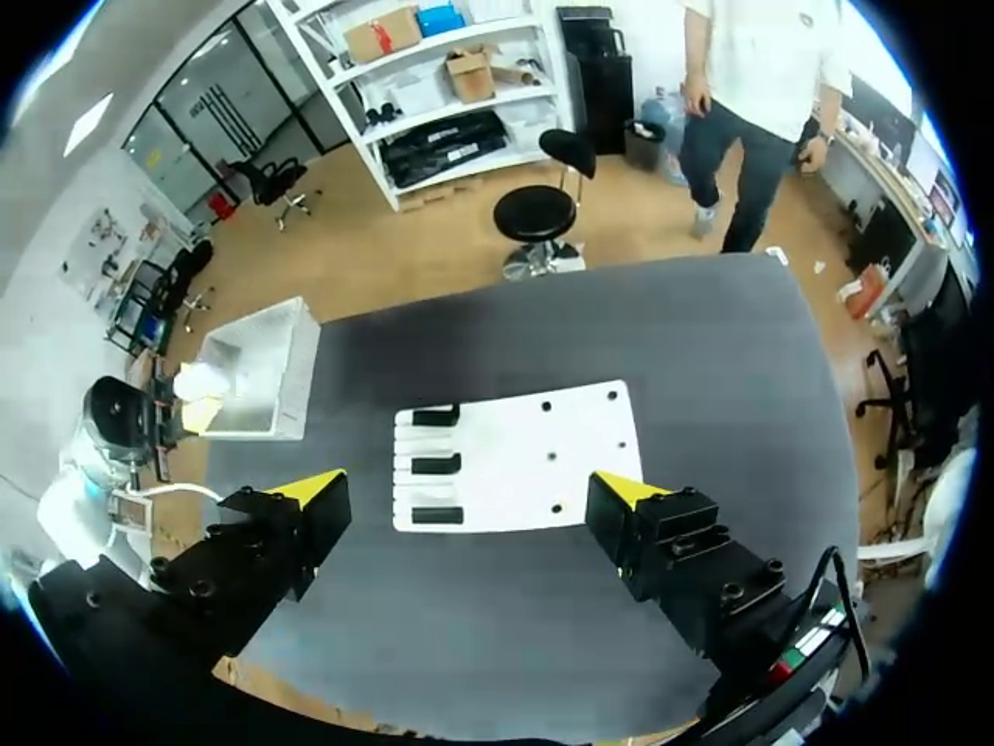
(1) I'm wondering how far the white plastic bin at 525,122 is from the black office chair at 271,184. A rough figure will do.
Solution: Roughly 192 centimeters
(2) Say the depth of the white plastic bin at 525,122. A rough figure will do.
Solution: Roughly 142 centimeters
